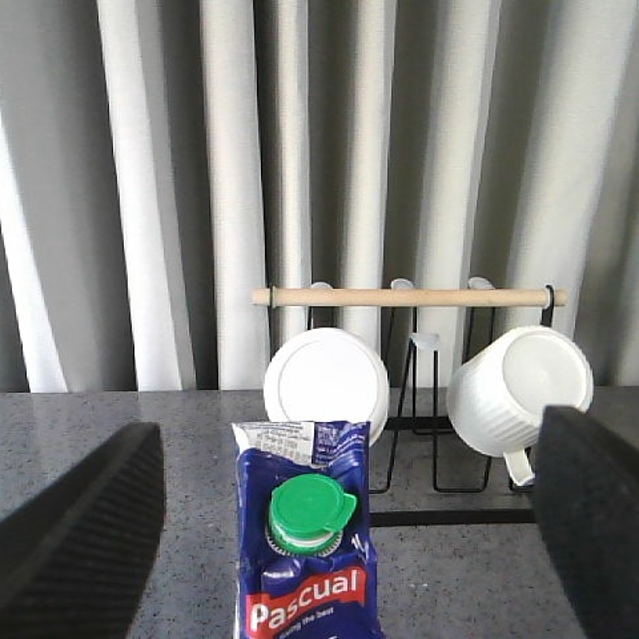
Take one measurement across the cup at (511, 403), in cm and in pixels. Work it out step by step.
Real span ≈ 11.3 cm
Endpoints: (475, 449), (565, 336)
Span in pixels = √((565 - 475)² + (449 - 336)²) = 144 px
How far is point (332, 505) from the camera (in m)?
0.261
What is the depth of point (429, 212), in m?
0.633
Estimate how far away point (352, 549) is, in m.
0.257
